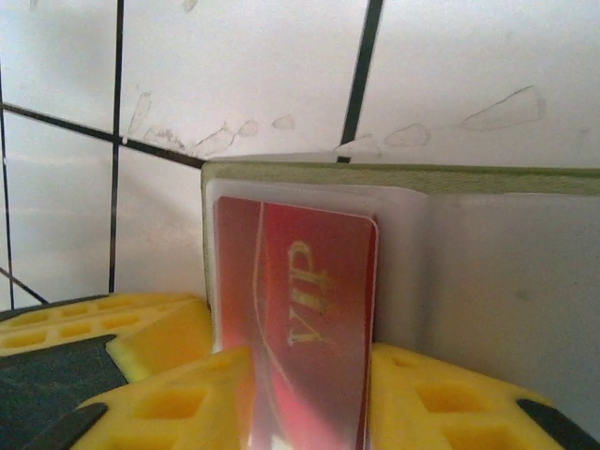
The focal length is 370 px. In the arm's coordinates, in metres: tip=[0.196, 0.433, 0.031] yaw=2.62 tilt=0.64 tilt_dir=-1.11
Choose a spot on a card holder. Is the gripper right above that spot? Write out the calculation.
Card holder: pixel (394, 178)
Where the gripper would land: (314, 359)
Offset right in the image ≈ 0.018 m
Offset up in the image ≈ 0.046 m
Image right, in the arm's axes = (cos(yaw), sin(yaw)) = (cos(2.62), sin(2.62)) = (-0.867, 0.498)
Image up, in the arm's axes = (-sin(yaw), cos(yaw)) = (-0.498, -0.867)
Move = offset right * image right + offset up * image up = 0.018 * (-0.867, 0.498) + 0.046 * (-0.498, -0.867) = (-0.039, -0.031) m
New position = tip + move = (0.196, 0.433) + (-0.039, -0.031) = (0.157, 0.402) m
Distance to move = sqrt((-0.039)^2 + (-0.031)^2) = 0.050 m
Lined up (within 0.02 m)? 0.050 >= 0.02, so no
